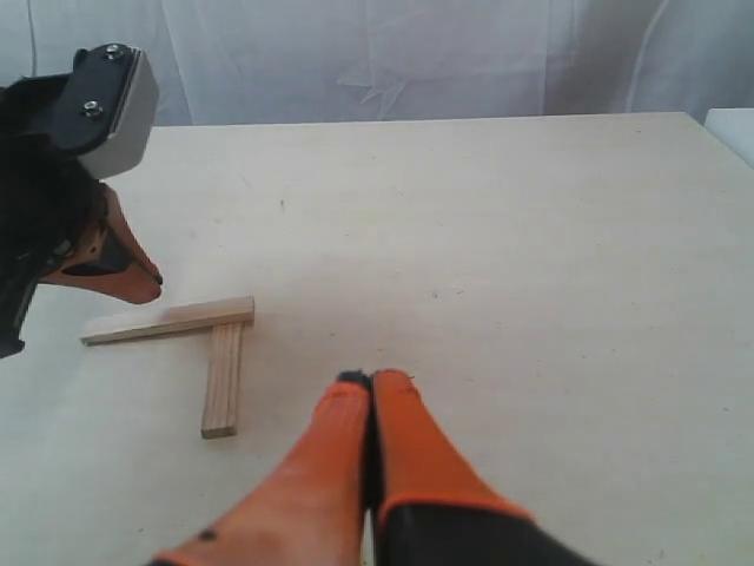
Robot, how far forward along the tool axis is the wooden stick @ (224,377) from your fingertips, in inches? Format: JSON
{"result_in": 7.9}
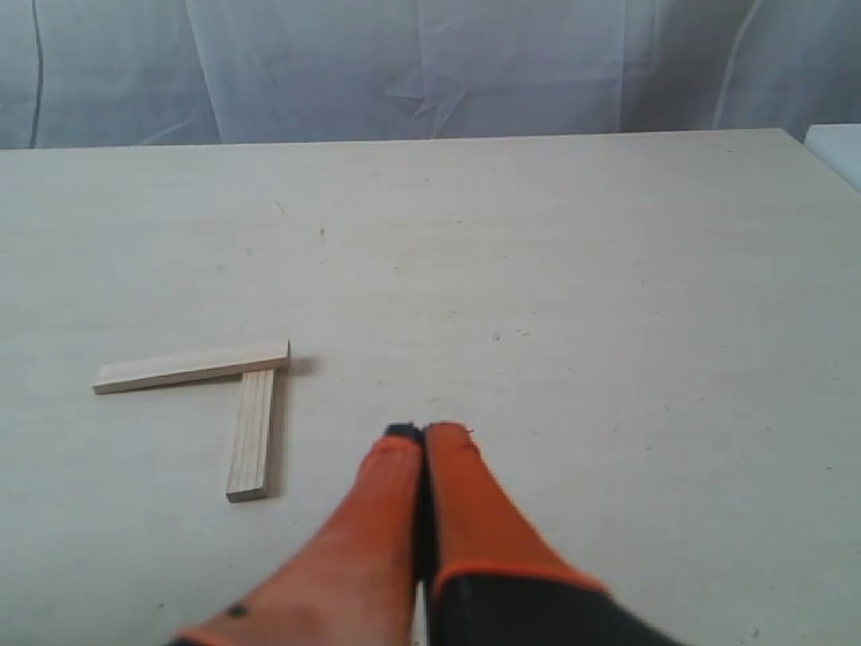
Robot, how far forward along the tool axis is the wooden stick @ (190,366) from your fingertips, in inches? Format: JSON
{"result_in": 9.8}
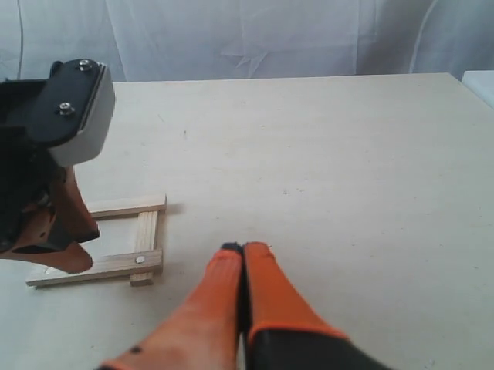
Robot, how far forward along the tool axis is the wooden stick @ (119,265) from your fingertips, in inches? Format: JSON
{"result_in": 6.9}
